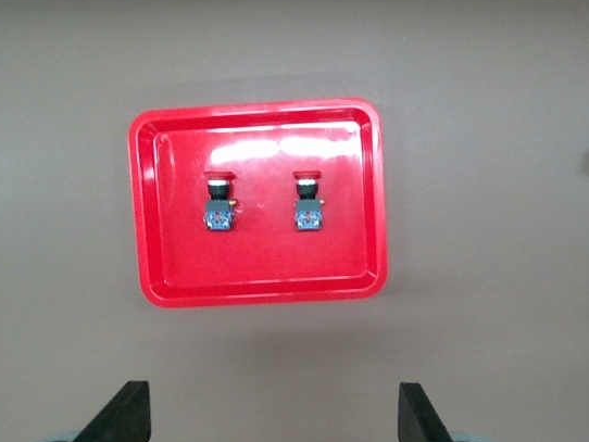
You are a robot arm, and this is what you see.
**Compute the depth of the red tray at x=258, y=277 in camera coordinates. Use m. Round it. Use a full sentence. (Use "n/a" if it's out of view.)**
The distance between the camera and the red tray at x=258, y=277 comes out to 0.59 metres.

